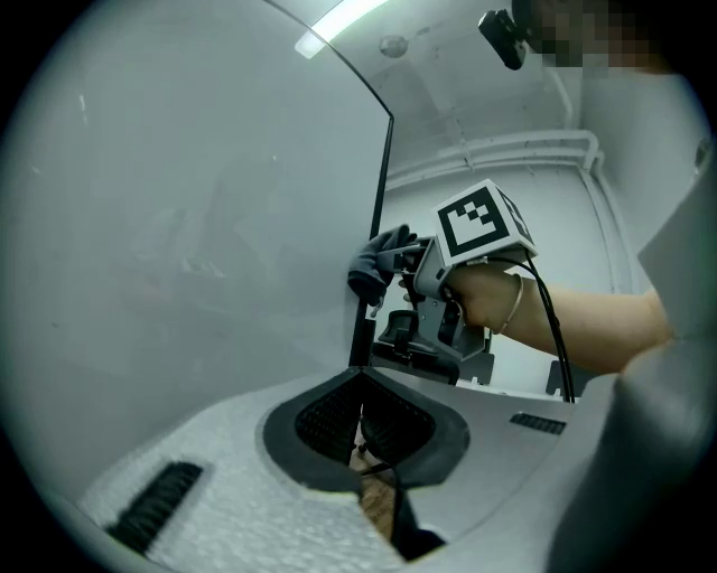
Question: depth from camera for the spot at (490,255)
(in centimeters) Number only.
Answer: 13.5

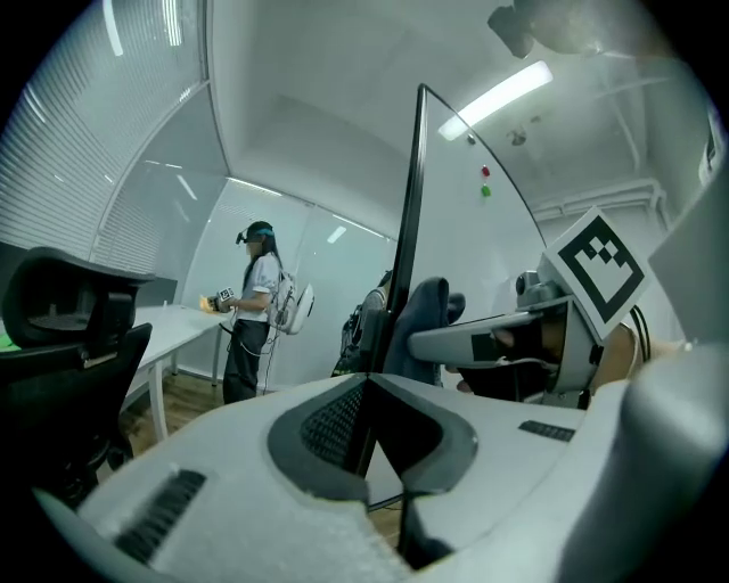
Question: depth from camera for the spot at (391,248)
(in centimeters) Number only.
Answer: 261.3

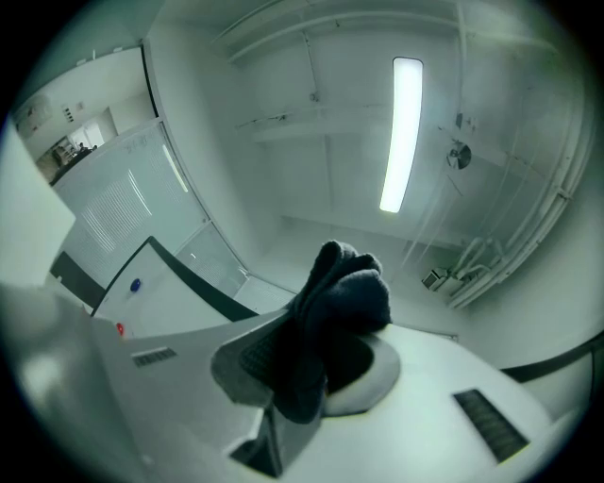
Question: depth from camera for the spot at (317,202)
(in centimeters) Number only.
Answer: 243.5

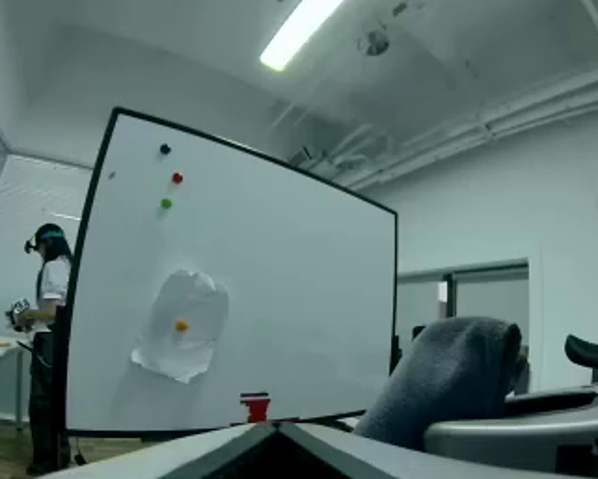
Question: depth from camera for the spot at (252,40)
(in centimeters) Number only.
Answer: 252.1

